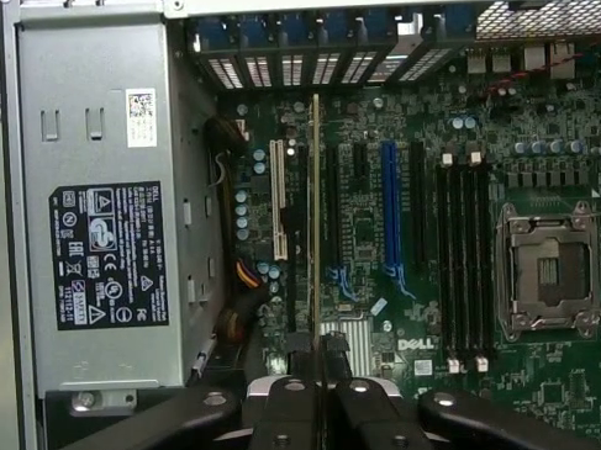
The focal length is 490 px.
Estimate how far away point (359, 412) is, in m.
0.094
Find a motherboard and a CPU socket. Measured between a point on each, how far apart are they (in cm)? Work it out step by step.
Motherboard: at (462, 243), depth ≈ 36.0 cm
CPU socket: at (547, 253), depth ≈ 35.8 cm
Gap in the image plane ≈ 6.4 cm
Depth gap = 36.0 - 35.8 = 0.2 cm
Total distance = √(gap in the image plane² + depth gap²) = √(6.4² + 0.2²) = 6.4 cm
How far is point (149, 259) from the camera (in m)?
0.216
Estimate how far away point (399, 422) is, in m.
0.089
